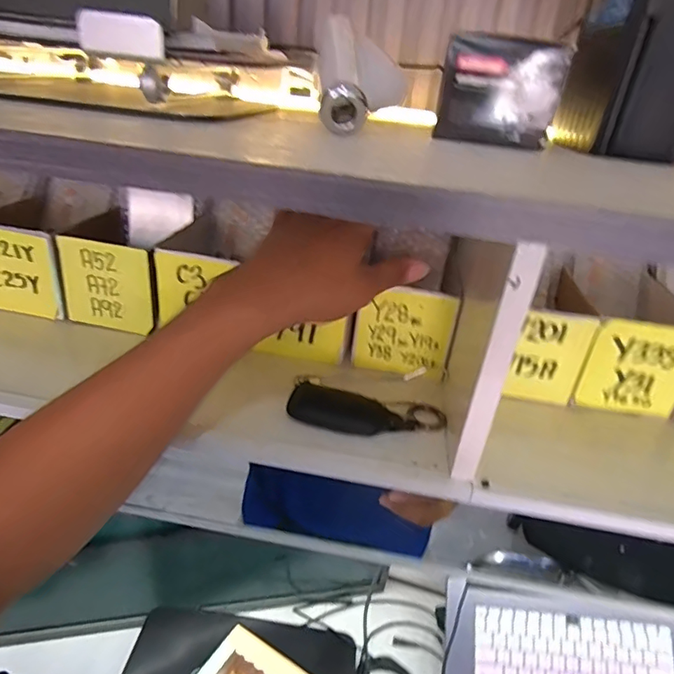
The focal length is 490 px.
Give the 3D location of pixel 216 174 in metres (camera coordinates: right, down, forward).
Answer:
(-0.052, -0.070, 0.213)

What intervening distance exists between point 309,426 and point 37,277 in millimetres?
316

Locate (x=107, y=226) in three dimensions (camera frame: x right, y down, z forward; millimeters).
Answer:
(-254, -122, 547)

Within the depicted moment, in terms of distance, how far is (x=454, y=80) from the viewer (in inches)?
13.79

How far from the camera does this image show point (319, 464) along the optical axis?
400 millimetres

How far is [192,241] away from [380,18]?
318mm

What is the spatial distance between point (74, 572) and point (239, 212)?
61.5 cm

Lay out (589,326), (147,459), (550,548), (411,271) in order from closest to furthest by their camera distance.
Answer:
1. (147,459)
2. (411,271)
3. (589,326)
4. (550,548)

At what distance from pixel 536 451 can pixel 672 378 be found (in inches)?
5.40

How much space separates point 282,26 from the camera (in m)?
0.555

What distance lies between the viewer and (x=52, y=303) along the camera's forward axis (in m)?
0.506

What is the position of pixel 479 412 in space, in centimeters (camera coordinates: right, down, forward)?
(9.8, 5.2, 34.1)

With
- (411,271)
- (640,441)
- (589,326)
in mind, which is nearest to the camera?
(411,271)

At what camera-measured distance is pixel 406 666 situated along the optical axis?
746 millimetres

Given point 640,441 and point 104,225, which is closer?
point 640,441

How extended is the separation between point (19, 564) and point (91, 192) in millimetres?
432

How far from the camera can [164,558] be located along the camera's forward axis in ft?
2.356

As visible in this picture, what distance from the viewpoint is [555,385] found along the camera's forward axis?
46.3 centimetres

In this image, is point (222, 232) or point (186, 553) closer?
point (222, 232)

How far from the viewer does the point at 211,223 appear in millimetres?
583

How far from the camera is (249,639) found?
626mm

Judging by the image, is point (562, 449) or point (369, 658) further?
point (369, 658)

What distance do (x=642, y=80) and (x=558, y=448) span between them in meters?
0.323
